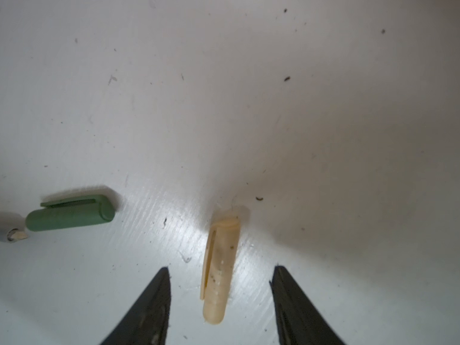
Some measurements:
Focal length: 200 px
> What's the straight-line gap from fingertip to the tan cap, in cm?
1.4 cm
